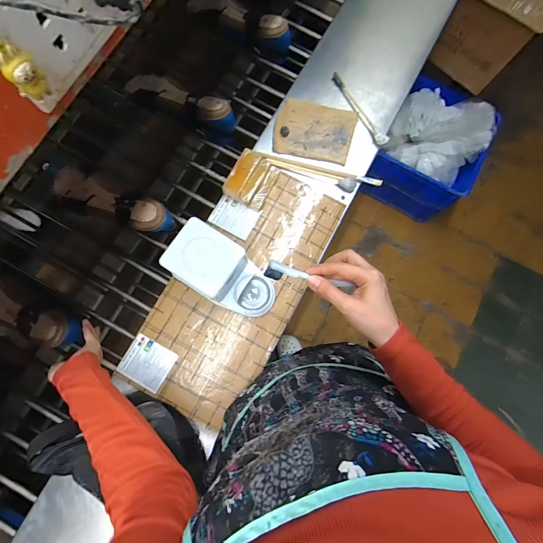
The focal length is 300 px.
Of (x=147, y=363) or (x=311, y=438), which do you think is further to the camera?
(x=147, y=363)

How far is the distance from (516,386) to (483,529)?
177.2 centimetres

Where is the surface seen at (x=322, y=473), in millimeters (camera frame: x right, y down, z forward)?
(34, 136, 201)

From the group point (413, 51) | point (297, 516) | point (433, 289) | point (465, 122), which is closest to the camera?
point (297, 516)

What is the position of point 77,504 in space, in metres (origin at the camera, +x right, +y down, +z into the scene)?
(-0.337, 0.403, 0.519)

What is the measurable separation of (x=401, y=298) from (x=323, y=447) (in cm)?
141.4

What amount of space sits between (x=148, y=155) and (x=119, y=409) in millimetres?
1069

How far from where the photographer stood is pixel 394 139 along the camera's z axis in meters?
1.25

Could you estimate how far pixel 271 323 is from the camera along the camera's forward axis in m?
0.57

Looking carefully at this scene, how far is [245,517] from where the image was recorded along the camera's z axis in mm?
191

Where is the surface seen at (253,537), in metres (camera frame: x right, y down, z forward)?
(-0.011, 0.161, 0.181)

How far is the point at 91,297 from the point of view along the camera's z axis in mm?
1197

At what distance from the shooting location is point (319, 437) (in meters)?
0.22

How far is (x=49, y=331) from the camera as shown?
52.5 centimetres

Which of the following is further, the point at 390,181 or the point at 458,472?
the point at 390,181

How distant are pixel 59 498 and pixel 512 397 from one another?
6.107 ft

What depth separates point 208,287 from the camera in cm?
47.8

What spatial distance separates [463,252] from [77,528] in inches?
68.29

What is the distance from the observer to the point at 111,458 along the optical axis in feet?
1.21

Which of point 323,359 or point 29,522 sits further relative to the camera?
point 29,522

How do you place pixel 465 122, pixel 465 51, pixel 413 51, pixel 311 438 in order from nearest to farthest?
pixel 311 438
pixel 413 51
pixel 465 51
pixel 465 122

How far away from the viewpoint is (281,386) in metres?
0.37

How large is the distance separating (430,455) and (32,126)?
362 millimetres
